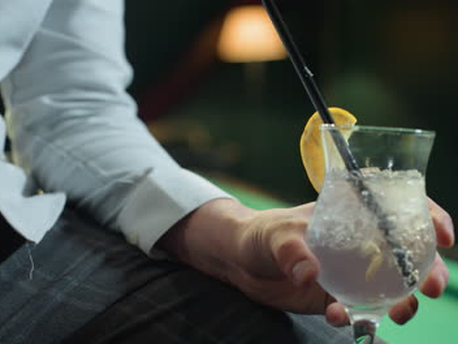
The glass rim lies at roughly 525 mm from the camera.
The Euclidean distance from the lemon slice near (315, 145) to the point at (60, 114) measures 283 mm.
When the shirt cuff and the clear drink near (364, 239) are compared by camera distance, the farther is the shirt cuff.
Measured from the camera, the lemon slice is 596 mm away.
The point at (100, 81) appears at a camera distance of 774 mm.
